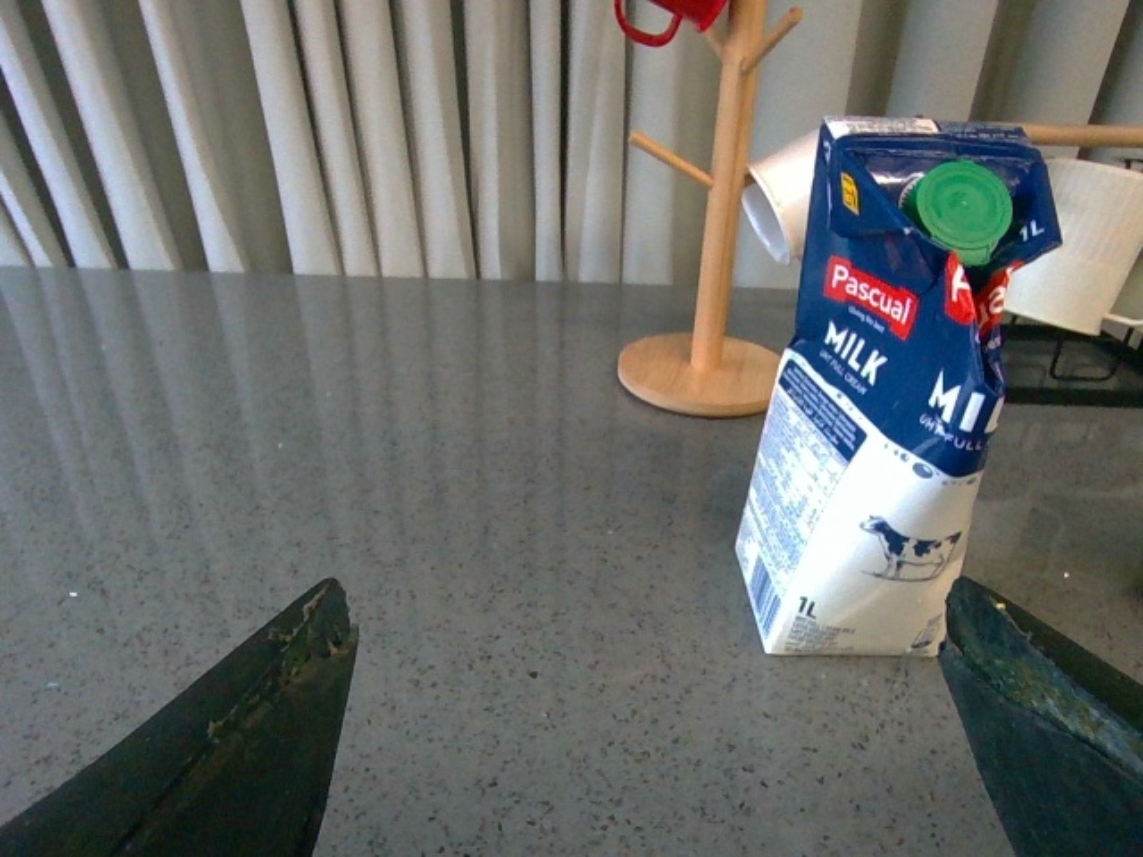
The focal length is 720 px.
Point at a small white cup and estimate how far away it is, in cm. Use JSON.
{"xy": [1065, 290], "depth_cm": 45.3}
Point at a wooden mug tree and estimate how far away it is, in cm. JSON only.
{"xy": [704, 374], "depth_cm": 51.3}
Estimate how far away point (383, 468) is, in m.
0.412
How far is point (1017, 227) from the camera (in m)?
0.214
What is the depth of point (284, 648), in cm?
8.0
